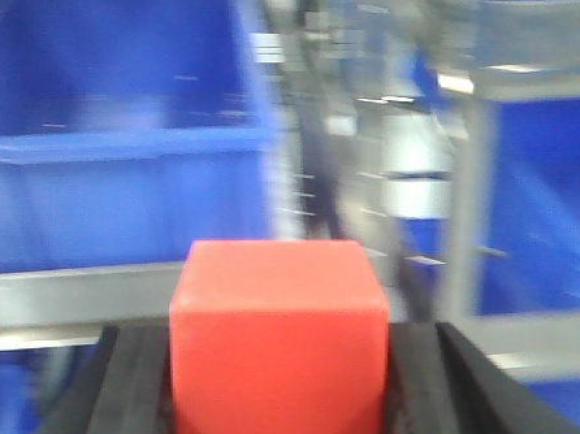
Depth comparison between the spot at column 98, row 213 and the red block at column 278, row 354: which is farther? the spot at column 98, row 213
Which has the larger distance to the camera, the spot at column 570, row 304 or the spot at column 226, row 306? the spot at column 570, row 304
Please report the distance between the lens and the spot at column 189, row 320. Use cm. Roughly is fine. 10 centimeters
